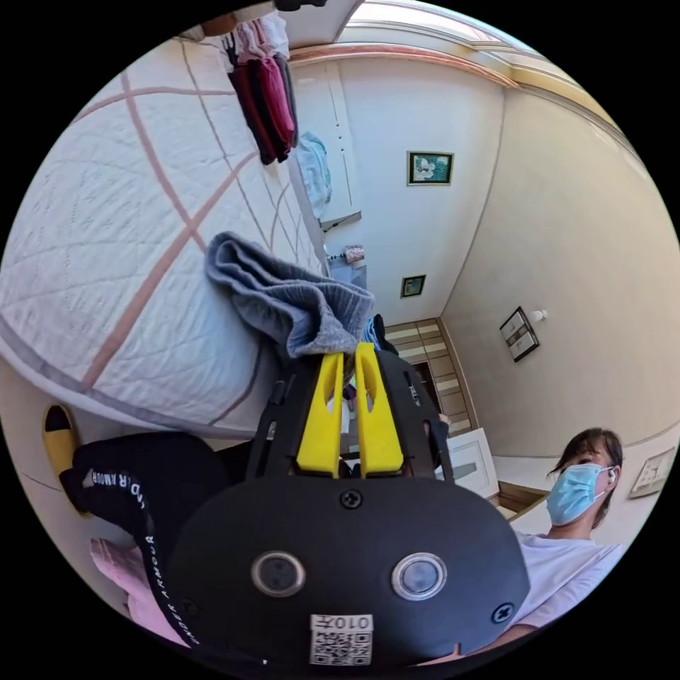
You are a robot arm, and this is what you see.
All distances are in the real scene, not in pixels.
What is the Euclidean distance between pixel 188,248 and pixel 469,353? Answer: The distance is about 4.20m.
Kindly provide the distance between pixel 487,324 and pixel 509,289. Answer: ~0.78m
Find the depth of pixel 509,289. Answer: About 2.05m.
Find the distance between pixel 467,404 and the camera. Answer: 3.51m, roughly.
